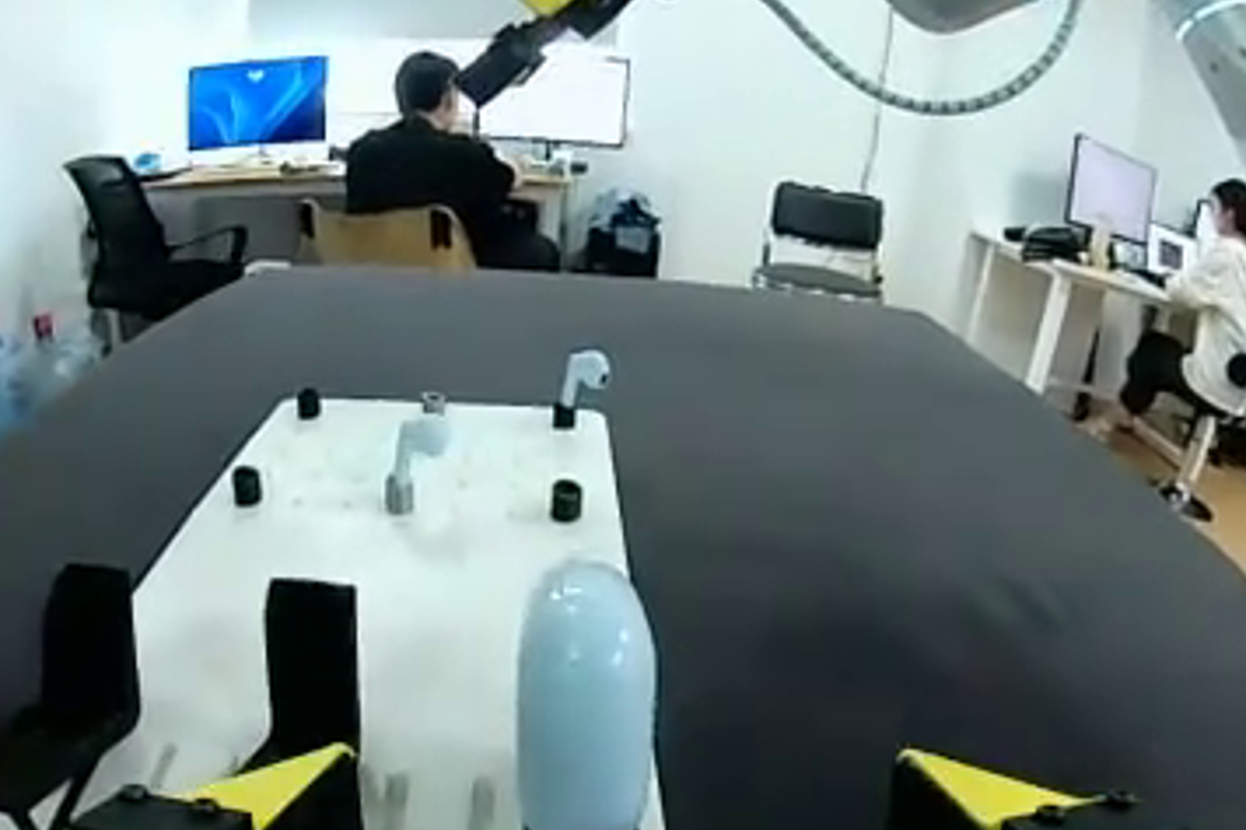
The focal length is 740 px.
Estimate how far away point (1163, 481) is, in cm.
223.8
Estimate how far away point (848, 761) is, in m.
0.178
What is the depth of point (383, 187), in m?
1.582
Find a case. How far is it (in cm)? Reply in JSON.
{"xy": [582, 691], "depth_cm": 11.0}
